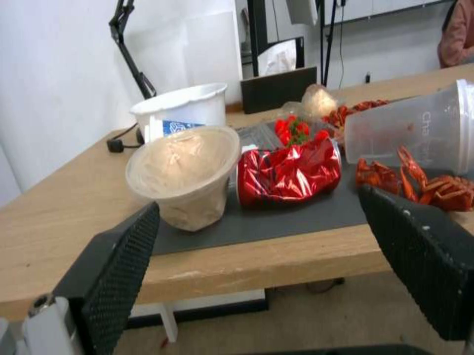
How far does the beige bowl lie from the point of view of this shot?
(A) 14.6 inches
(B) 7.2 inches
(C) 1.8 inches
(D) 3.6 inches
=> (A) 14.6 inches
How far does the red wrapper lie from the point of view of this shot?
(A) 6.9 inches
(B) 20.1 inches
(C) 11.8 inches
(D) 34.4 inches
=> (C) 11.8 inches
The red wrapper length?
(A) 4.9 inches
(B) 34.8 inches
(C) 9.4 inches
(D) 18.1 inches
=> (A) 4.9 inches
